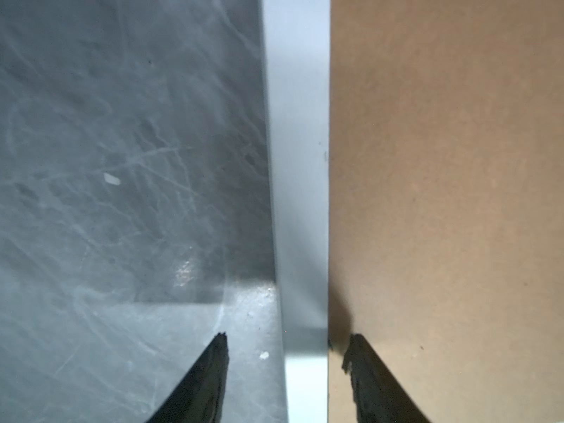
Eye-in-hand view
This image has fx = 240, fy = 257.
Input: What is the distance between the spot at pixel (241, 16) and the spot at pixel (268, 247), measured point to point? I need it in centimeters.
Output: 8.2cm
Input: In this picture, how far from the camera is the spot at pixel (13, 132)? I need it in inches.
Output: 3.4in or so.
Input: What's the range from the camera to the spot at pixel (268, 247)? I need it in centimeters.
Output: The depth is 10.6cm.
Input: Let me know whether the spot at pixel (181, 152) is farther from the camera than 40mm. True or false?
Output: True
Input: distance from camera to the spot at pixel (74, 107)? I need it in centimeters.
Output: Estimated at 8.5cm.
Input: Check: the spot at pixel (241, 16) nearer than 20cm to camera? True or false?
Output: True
